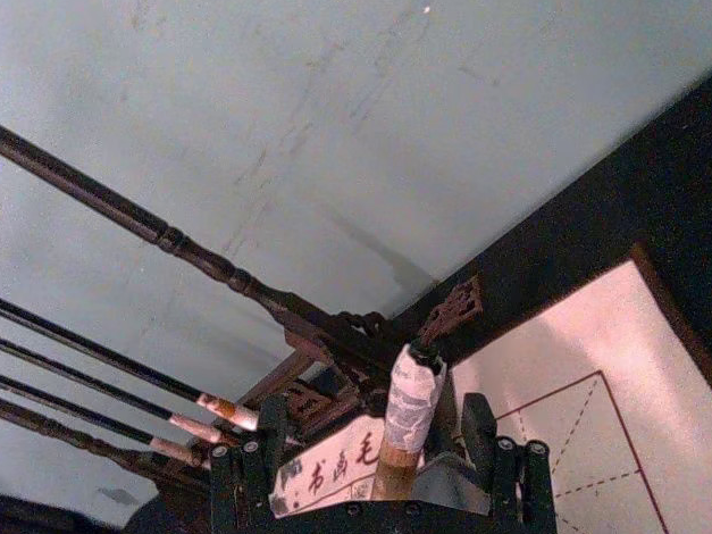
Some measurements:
Question: Estimate, in the real 3D scene, the distance from point (660, 403) to point (679, 301). Measure in inches. A rough figure will do.
Answer: 2 inches

Question: How far from the camera would you say point (137, 58) is? Measure in inches. A rough figure will do.
Answer: 11 inches

Question: Find the real distance, not the image one, between point (106, 300) and point (137, 58). Measure in inches. A rough figure will do.
Answer: 10 inches

Question: How much deeper does point (106, 300) sit in the image than point (198, 31)? Measure in inches. A rough figure will do.
Answer: 7 inches

Question: depth from camera for point (116, 226)
Measure in inches. A rough figure will do.
Answer: 15 inches

Question: How far away from the viewer does point (435, 170) sit? Measure in inches. A rough figure will do.
Answer: 13 inches

Question: Along the viewing direction, how far away is point (679, 301)? Measure in inches. A rough figure will do.
Answer: 8 inches

